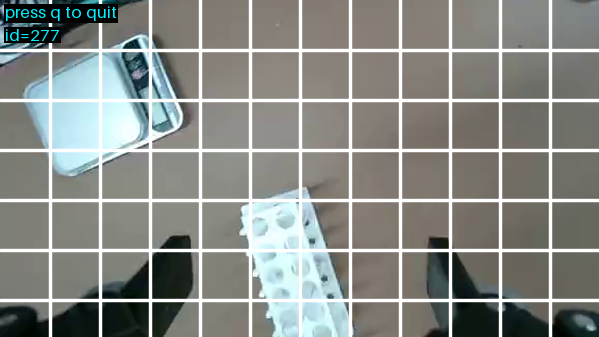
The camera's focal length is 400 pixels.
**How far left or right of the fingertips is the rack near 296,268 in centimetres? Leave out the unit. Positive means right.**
-4.2

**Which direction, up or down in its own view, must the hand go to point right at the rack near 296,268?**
down

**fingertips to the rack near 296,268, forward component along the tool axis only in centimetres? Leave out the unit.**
30.3

